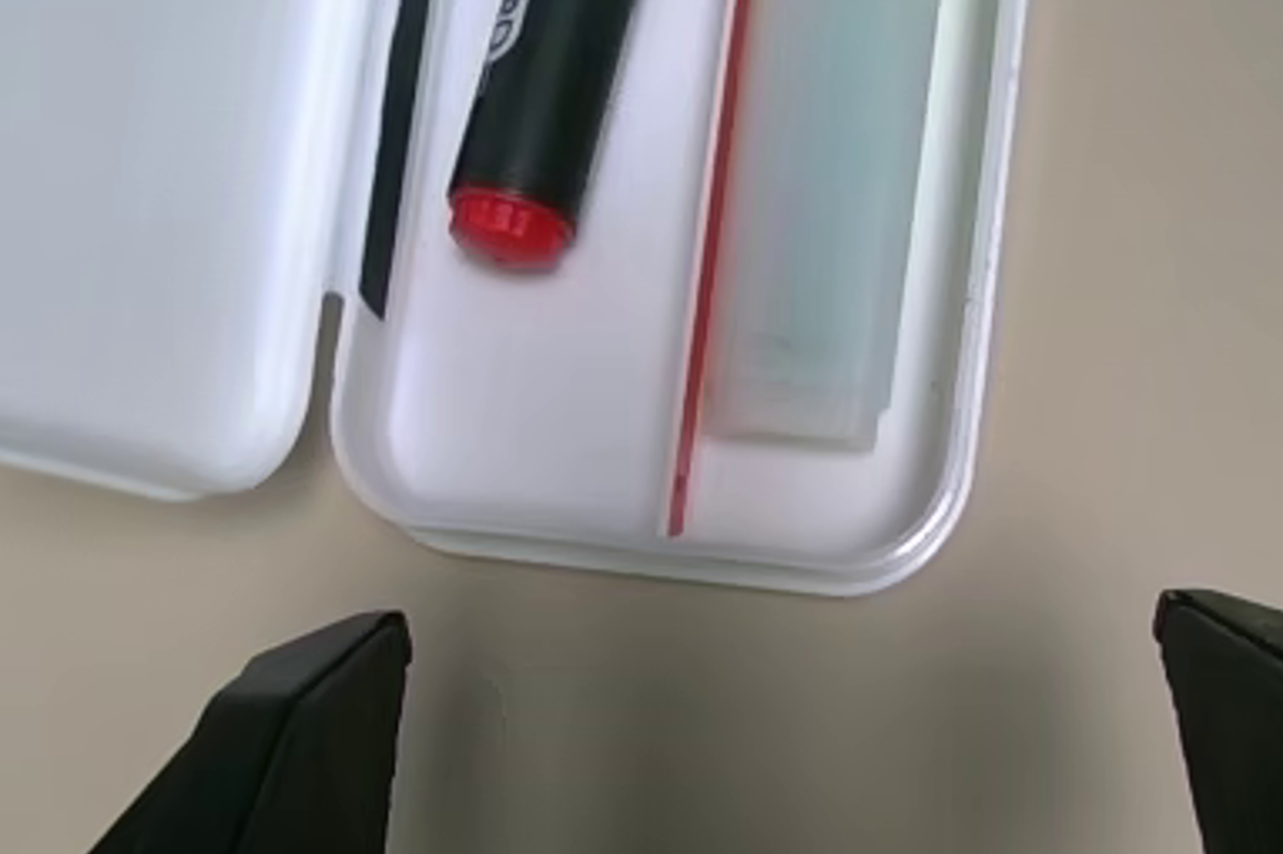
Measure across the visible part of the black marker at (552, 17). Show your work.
True span: about 1.6 cm
Endpoints: (503, 5), (623, 36)
Span in the image = sqrt((623 - 503)^2 + (36 - 5)^2) = 124 px
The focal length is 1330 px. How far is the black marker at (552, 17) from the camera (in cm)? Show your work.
Distance from the camera = focal length * true span / span in the image = 1330 * 1.6 / 124 = 17.2 cm
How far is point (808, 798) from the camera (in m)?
0.172
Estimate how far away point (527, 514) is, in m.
0.177
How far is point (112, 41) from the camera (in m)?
0.152
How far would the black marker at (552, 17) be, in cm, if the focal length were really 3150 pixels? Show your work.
Distance from the camera = focal length * true span / span in the image = 3150 * 1.6 / 124 = 40.6 cm
